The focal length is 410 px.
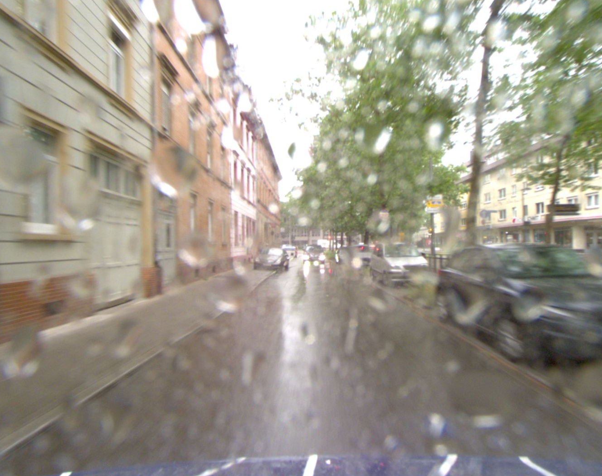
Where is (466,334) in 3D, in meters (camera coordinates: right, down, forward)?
(2.59, 1.50, 6.30)

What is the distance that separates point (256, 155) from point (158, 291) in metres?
25.4

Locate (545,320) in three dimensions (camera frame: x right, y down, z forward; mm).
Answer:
(2651, 892, 4346)

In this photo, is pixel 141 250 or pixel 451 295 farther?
pixel 141 250

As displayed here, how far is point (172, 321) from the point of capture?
9032 millimetres

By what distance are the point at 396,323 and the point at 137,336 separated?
5038 mm

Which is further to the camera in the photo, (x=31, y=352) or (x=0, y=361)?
(x=31, y=352)

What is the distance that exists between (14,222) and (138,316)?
369 cm

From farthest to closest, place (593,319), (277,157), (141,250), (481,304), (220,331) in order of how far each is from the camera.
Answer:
(277,157) → (141,250) → (220,331) → (481,304) → (593,319)

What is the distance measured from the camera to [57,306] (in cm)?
716

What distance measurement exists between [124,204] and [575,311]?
9.59 metres

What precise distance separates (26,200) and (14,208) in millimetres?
675

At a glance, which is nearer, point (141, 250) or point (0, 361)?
point (0, 361)

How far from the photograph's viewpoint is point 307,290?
48.8ft

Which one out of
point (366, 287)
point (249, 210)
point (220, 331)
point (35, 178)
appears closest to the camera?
point (35, 178)

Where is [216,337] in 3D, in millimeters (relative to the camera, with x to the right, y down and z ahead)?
(-1618, 1930, 7945)

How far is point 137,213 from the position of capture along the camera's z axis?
36.9 feet

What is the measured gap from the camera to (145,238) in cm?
1133

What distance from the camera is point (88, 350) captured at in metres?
6.43

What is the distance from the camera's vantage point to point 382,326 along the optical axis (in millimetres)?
8321

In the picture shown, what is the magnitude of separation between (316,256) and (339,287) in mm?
20114

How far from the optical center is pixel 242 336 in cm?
787

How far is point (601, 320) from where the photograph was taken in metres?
4.17
